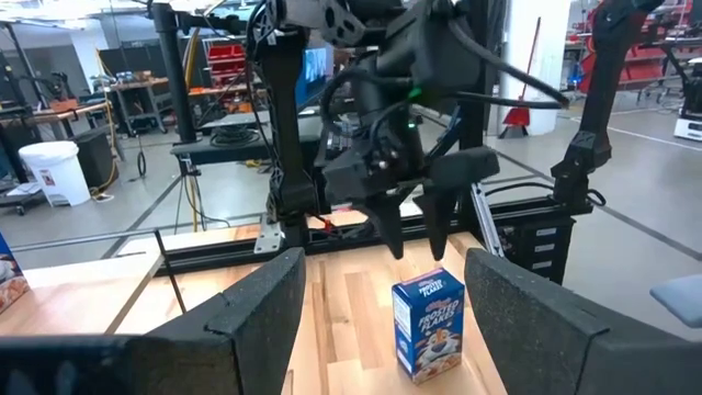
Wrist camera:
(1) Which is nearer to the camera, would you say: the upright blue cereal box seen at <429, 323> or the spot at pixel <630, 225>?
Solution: The upright blue cereal box seen at <429, 323> sits closer.
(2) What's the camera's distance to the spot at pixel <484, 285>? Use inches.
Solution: Somewhere near 3.7 inches.
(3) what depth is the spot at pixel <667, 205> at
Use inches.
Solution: I'd say 100.4 inches.
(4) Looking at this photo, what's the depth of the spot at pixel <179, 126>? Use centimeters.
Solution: The spot at pixel <179, 126> sits about 111.3 centimeters away.
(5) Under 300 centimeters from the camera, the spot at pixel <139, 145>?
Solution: No
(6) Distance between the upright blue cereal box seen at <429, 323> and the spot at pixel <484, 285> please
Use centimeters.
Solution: About 32.3 centimeters apart.
